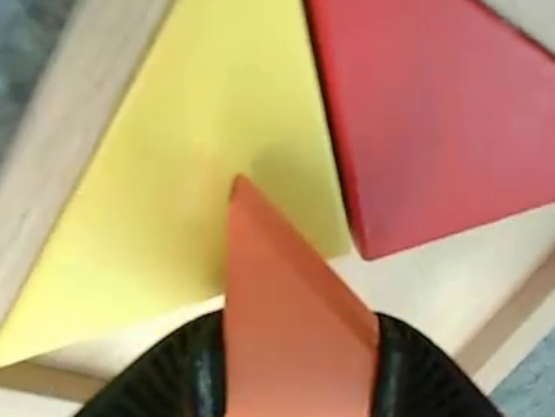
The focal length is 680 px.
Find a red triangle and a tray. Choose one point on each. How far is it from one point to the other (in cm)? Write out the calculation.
Red triangle: pixel (450, 101), depth ≈ 11.3 cm
Tray: pixel (47, 193), depth ≈ 10.3 cm
Difference across the image ≈ 6.5 cm
Depth difference = 11.3 - 10.3 = 1.0 cm
Distance = √(difference across the image² + depth difference²) = √(6.5² + 1.0²) = 6.6 cm
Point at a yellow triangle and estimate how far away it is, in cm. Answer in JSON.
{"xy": [181, 178], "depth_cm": 10.7}
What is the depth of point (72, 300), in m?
0.12
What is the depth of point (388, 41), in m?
0.10
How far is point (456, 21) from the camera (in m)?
0.10
